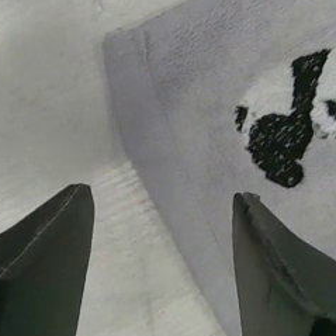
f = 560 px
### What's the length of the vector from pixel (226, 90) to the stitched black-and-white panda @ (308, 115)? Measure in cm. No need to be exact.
4 cm

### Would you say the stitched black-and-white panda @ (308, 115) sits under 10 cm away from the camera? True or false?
false

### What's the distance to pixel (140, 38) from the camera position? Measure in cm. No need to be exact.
20 cm

